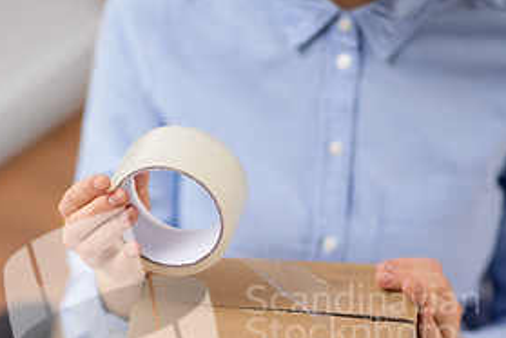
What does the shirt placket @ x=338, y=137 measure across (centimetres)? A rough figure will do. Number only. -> 3
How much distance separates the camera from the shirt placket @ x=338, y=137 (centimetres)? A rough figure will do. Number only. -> 112
